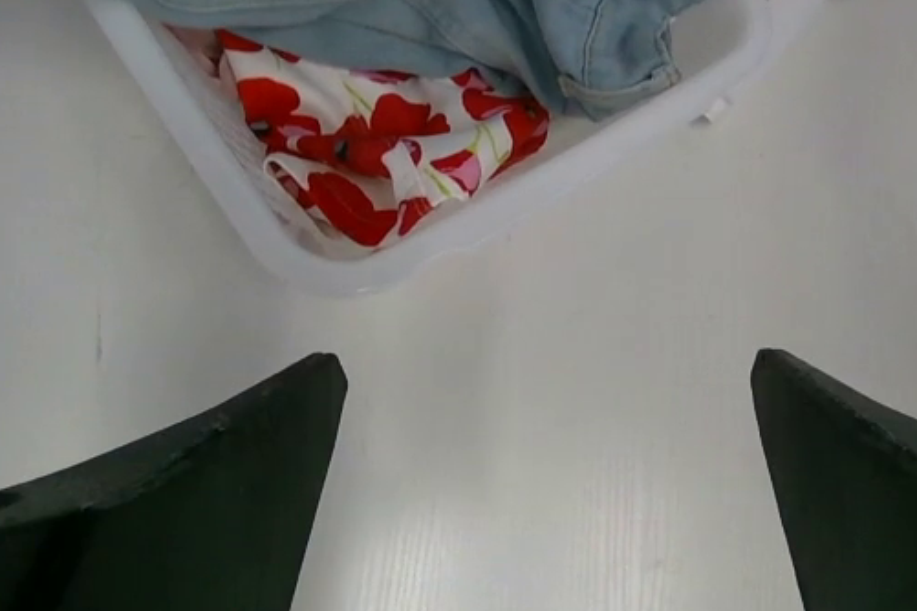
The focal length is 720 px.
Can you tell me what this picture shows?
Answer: A white basket holding light blue denim and a red-and-white floral cloth sits on a pale surface, with two dark gripper fingers in front of it.
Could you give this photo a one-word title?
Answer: Laundry
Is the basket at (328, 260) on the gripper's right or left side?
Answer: Left
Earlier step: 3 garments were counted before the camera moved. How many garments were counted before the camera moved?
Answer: 3 garments were counted before the camera moved.
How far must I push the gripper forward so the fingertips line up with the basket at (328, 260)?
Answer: 89 millimeters
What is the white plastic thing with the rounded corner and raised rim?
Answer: A plastic basket
